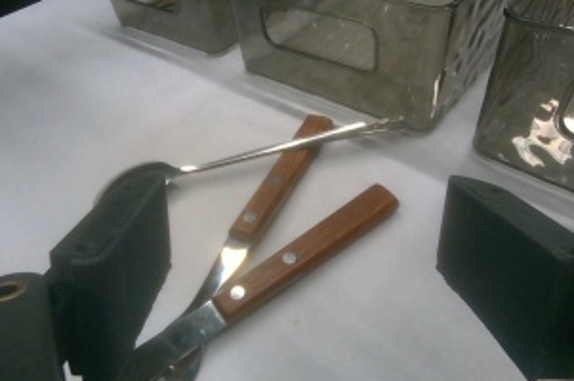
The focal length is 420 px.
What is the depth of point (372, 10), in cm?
20.7
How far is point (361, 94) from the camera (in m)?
0.248
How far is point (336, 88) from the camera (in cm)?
26.0
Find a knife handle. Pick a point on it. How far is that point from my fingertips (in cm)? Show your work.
Where the fingertips would meet: at (299, 195), depth ≈ 11.2 cm
Knife handle: at (248, 290), depth ≈ 17.2 cm
Forward = object depth − fingertip depth = 17.2 − 11.2 = 6.0 cm
Right of the fingertips ≈ -1.6 cm
Down from the fingertips ≈ 4.3 cm
Total distance = √(forward² + right² + down²) = √(6.0² + (-1.6)² + 4.3²) = 7.6 cm
